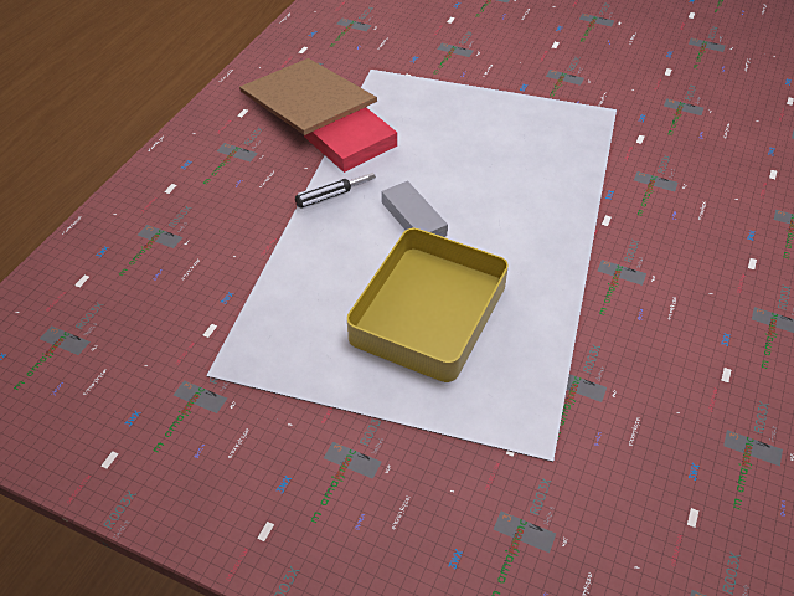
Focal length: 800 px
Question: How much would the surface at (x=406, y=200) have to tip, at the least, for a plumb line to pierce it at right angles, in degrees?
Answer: 0°

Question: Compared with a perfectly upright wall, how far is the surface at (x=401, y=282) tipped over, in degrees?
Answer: 90°

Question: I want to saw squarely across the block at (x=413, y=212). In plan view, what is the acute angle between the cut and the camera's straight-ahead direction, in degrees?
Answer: 59°

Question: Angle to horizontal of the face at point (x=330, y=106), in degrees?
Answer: 9°

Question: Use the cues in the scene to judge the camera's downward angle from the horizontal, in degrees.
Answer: 49°

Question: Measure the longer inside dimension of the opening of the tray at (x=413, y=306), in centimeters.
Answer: 16 cm

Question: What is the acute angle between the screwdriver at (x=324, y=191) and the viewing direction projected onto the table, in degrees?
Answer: 62°

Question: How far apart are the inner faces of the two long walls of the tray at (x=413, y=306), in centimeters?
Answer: 13 cm

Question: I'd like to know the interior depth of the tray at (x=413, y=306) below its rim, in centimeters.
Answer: 3 cm

